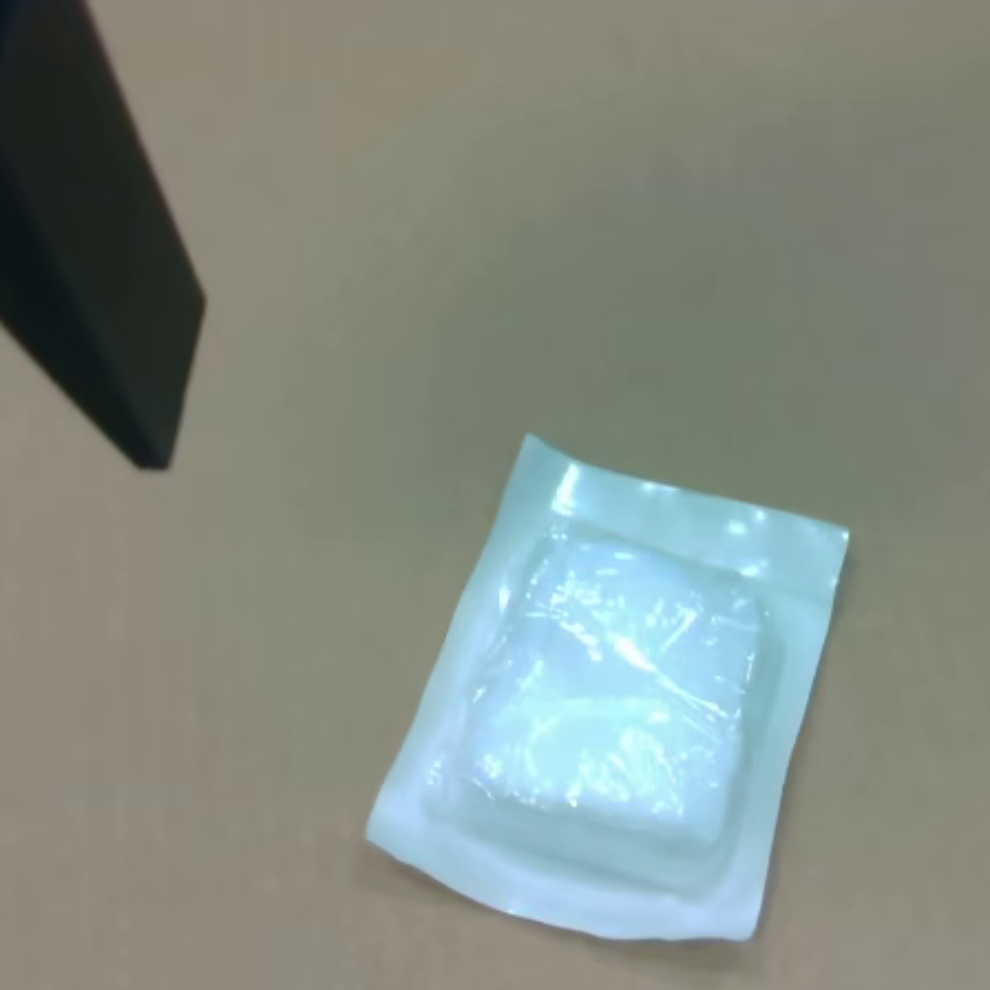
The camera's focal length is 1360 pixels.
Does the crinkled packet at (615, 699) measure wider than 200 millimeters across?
No

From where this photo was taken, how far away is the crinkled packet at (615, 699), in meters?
0.234 meters

